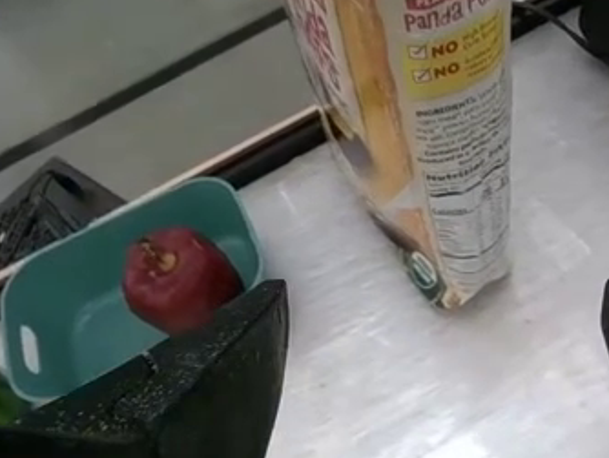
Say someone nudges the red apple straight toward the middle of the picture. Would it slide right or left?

right

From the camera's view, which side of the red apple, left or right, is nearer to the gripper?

right

